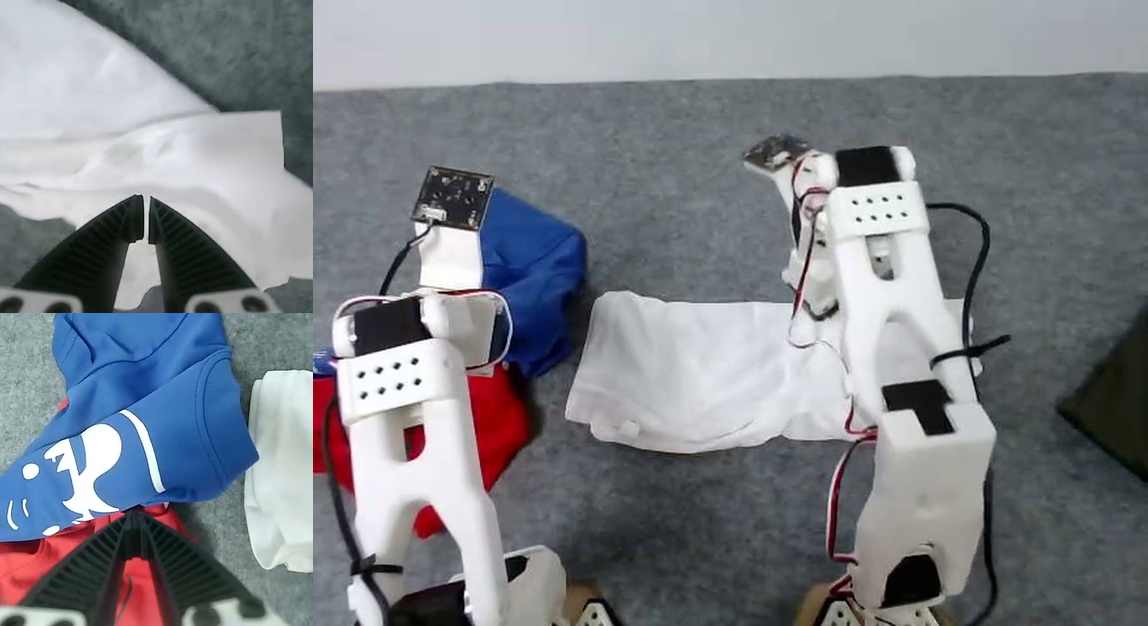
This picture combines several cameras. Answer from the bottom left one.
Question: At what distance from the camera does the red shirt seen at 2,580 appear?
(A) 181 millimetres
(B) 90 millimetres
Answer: A

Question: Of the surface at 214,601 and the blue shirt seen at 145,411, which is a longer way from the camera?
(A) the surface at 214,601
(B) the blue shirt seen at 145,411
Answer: B

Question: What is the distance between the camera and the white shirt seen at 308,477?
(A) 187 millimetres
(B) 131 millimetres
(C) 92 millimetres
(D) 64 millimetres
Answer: A

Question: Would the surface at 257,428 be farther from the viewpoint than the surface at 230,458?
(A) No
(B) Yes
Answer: B

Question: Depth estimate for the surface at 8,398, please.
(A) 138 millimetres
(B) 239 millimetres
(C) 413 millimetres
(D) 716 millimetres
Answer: B

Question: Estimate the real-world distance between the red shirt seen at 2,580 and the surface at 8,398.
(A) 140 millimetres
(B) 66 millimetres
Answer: A

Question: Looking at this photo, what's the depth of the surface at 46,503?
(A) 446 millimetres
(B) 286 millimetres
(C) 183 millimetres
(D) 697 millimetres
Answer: C

